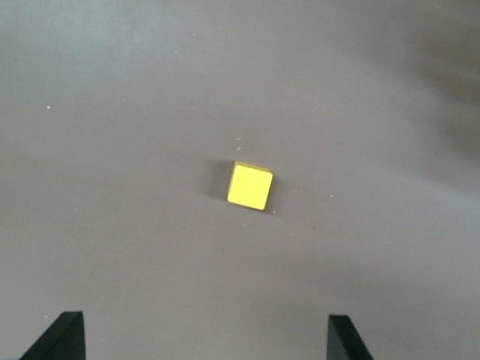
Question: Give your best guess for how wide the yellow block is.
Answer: Roughly 4.9 centimeters

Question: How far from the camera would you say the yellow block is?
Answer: Roughly 53.3 centimeters

